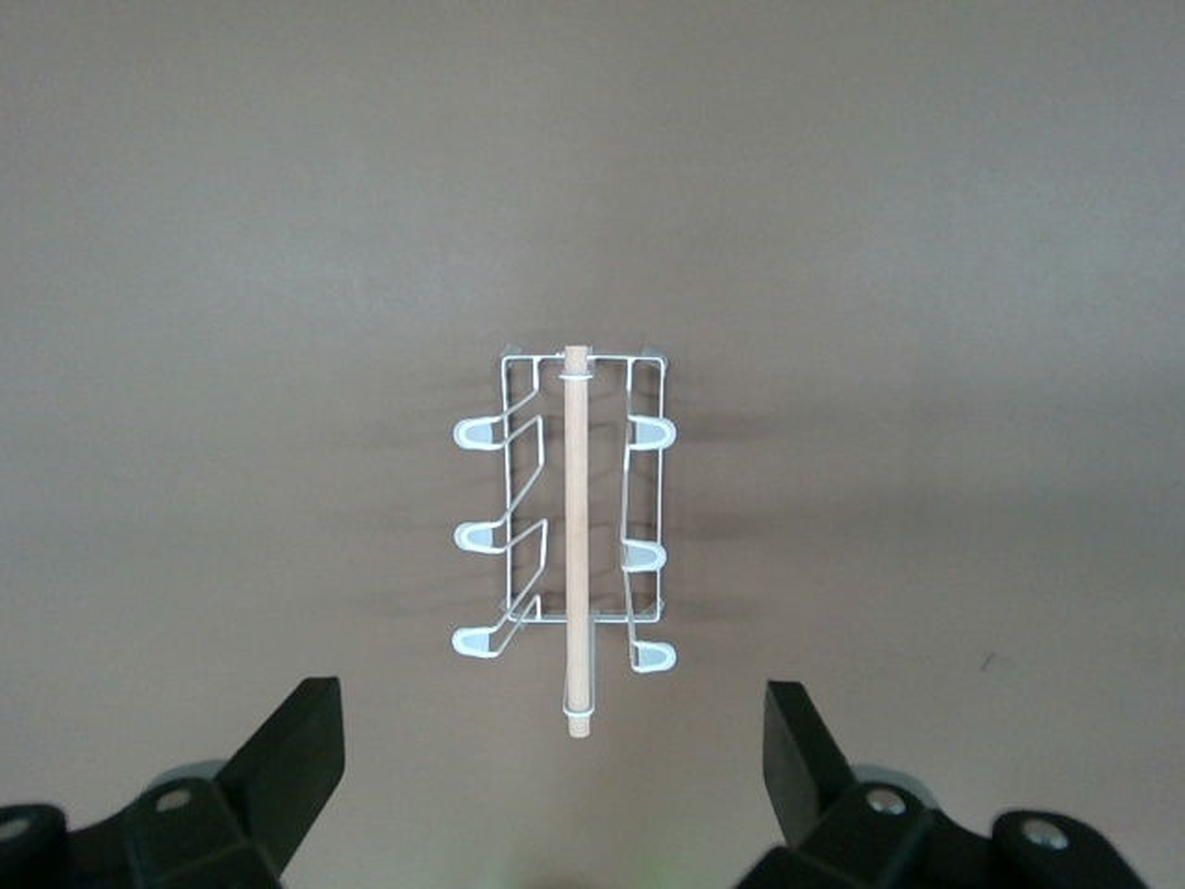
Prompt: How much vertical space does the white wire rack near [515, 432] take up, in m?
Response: 0.178m

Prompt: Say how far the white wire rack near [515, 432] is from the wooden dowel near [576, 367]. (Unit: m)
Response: 0.095m

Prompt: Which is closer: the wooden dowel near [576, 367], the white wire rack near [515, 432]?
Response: the wooden dowel

